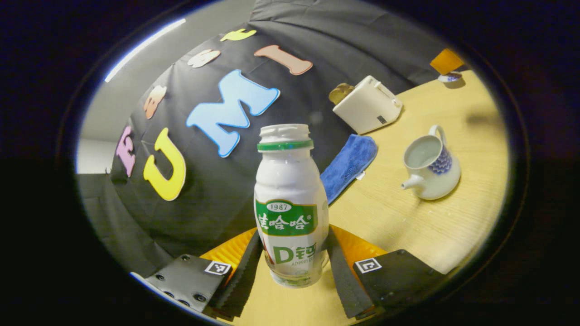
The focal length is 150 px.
Compute the depth of pixel (224,225) in camera coordinates.
Answer:
Roughly 55.7 centimeters from the viewpoint.
Compute the depth of pixel (341,65) in camera coordinates.
Answer:
Roughly 56.1 centimeters from the viewpoint.
Compute the depth of pixel (227,206) in camera coordinates.
Answer:
Roughly 55.4 centimeters from the viewpoint.
Compute the depth of pixel (185,221) in camera coordinates.
Answer:
Roughly 54.6 centimeters from the viewpoint.
Compute the depth of pixel (269,213) in camera coordinates.
Answer:
Roughly 8.8 centimeters from the viewpoint.
